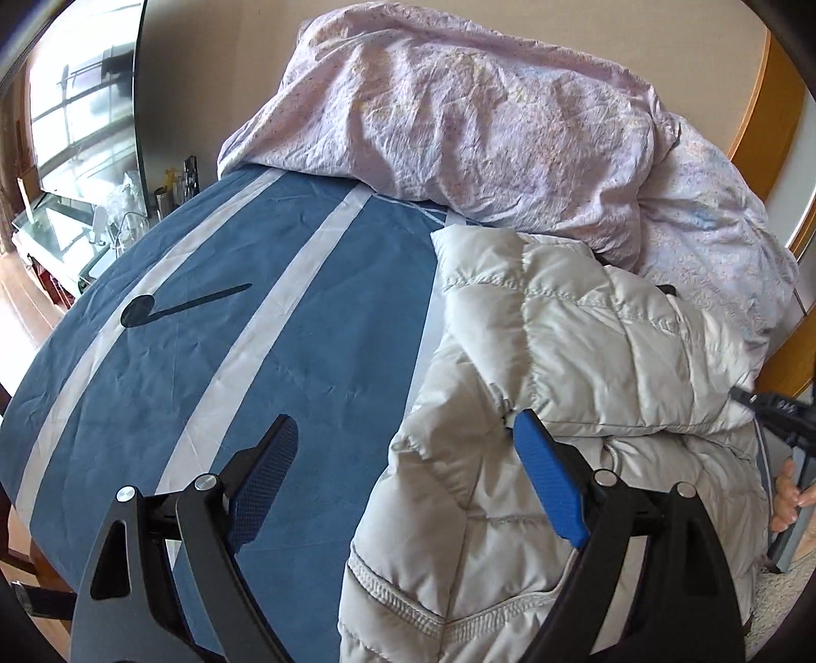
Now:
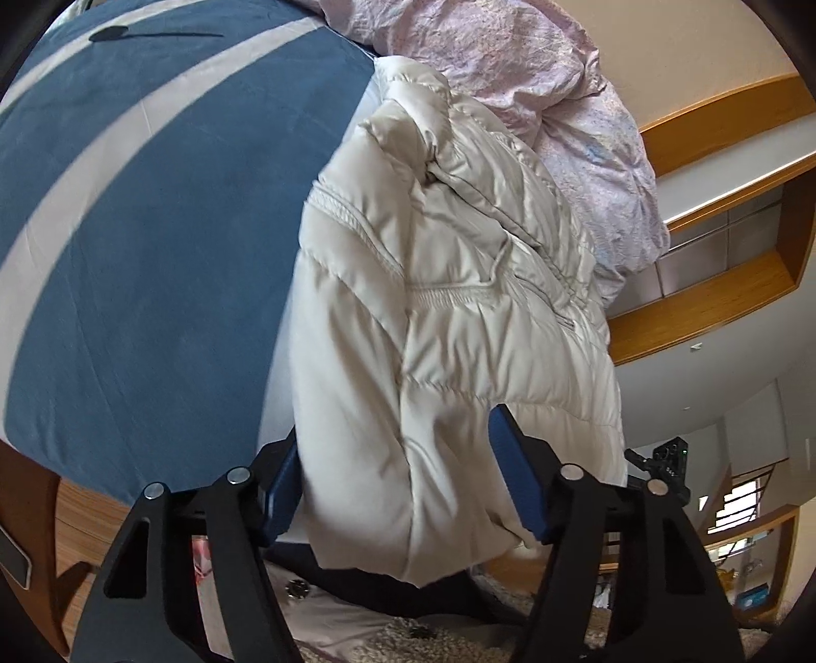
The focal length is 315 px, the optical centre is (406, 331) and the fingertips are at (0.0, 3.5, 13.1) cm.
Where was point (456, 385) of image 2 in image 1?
out of view
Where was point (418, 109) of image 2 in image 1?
[477, 346]
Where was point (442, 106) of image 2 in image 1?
[512, 311]
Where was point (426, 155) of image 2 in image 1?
[499, 412]
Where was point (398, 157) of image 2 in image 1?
[454, 452]
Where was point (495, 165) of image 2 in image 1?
[591, 371]
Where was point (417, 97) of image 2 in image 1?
[476, 319]
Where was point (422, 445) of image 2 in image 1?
out of view
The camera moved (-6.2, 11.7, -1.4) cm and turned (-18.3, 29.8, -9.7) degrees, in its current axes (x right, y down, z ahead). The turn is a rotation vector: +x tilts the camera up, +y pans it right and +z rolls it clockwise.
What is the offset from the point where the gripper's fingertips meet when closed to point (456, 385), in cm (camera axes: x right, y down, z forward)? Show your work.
In image 1: out of view, so can't triangulate
Depth ≈ 13.7 cm
Right of the camera = (x − centre x) × depth / focal length = (456 − 406) × 13.7 / 315 = 2.2 cm
Down from the camera = (y − centre y) × depth / focal length = (385 − 331) × 13.7 / 315 = 2.3 cm
From the fingertips = (right, down, depth) − fingertips = (2.2, 2.3, 13.7) − (0.0, 3.5, 13.1) = (2.2, -1.2, 0.6) cm
If I closed now, would that point be between the fingertips? maybe
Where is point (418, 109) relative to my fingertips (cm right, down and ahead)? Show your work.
In image 1: (477, 346)
Lens distortion: too large to triangulate
Depth ≈ 19.7 cm
Right of the camera ≈ 0.9 cm
Down from the camera ≈ -17.0 cm
From the fingertips = (right, down, depth) − fingertips = (0.9, -17.0, 19.7) − (0.0, 3.5, 13.1) = (0.9, -20.5, 6.6) cm
If I closed now, would that point be between the fingertips? no
